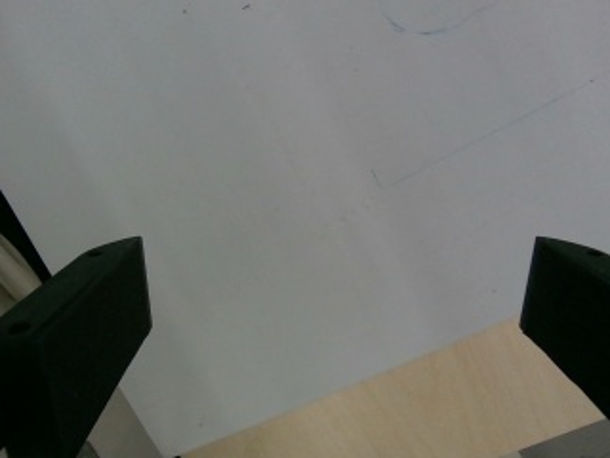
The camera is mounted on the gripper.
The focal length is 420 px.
(1) Pixel column 534, row 182 — depth? Give it in millimetres. Number only.
Solution: 295
(2) Need depth of pixel column 142, row 134 from the camera. Give it in millimetres. Number only.
Solution: 301
(3) What's the depth of pixel column 111, row 166 in this frame? Give it in millimetres. Number only.
Solution: 306
(4) Now find how far pixel column 210, row 271 is from pixel column 111, row 166. Give it in millimetres. Number only.
Solution: 108
(5) Estimate depth: pixel column 353, row 111. Give it in millimetres. Number only.
Solution: 292
(6) Estimate how far from the lens pixel column 210, row 271 is. Give it in millimetres. Number only.
Solution: 314
(7) Is it the case that pixel column 452, row 75 is closer to the camera than pixel column 185, row 384?
Solution: Yep.
